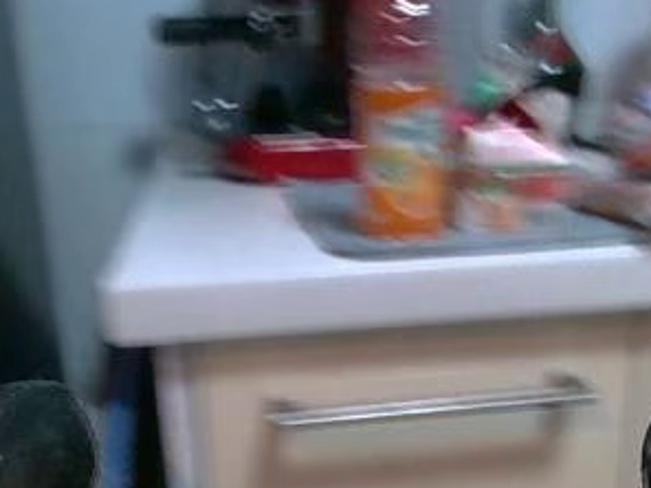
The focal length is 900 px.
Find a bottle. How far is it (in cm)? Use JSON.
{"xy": [396, 84], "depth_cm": 57.1}
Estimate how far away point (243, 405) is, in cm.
56.6
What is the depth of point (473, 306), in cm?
55.2
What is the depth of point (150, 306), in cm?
53.6
